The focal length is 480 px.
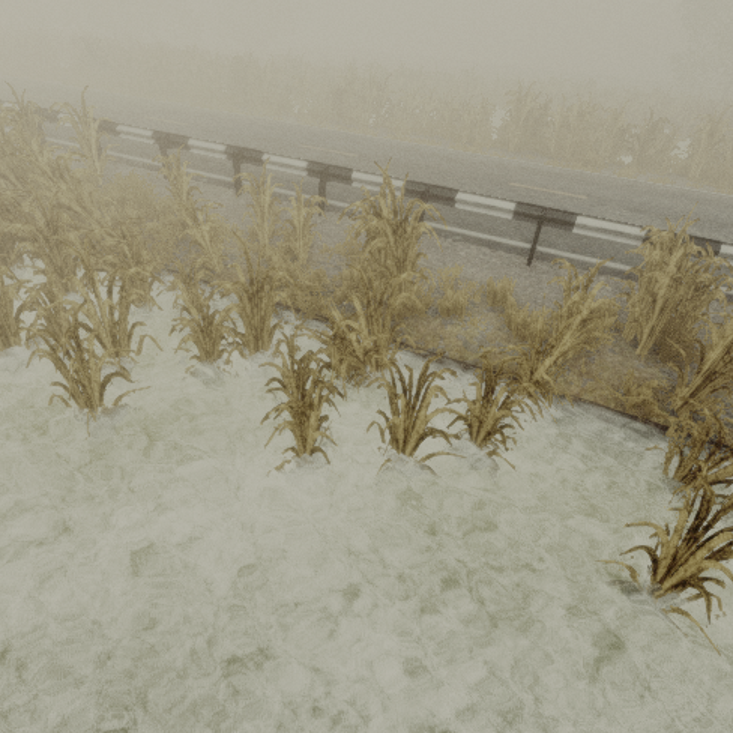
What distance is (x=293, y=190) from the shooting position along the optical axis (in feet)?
33.1

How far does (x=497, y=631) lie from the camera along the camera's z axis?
12.9ft

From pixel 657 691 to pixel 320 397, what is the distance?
11.5 ft

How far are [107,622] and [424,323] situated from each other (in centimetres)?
455

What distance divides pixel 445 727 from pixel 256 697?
1319 millimetres

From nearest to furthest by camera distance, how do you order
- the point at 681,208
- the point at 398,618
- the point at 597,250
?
the point at 398,618 < the point at 597,250 < the point at 681,208

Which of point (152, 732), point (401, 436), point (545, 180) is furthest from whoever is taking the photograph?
point (545, 180)

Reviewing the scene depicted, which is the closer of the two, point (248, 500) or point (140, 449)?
point (248, 500)

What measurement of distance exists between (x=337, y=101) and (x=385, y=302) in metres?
14.9

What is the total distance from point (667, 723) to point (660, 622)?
0.63 metres

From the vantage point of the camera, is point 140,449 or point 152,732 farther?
point 140,449

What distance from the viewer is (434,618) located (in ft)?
13.1

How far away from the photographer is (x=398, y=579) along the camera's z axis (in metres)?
4.23

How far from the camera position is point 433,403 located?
5.90 meters

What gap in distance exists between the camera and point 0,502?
4535mm

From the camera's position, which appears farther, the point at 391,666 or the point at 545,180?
the point at 545,180

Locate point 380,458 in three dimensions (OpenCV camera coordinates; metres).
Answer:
(0.15, 1.01, 5.35)

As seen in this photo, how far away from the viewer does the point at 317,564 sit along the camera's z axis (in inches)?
169

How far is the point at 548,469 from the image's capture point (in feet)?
17.5

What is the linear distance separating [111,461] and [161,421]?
27.7 inches

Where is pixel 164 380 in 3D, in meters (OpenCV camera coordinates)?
(-2.59, 0.17, 6.15)

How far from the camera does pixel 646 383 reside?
5.32 metres
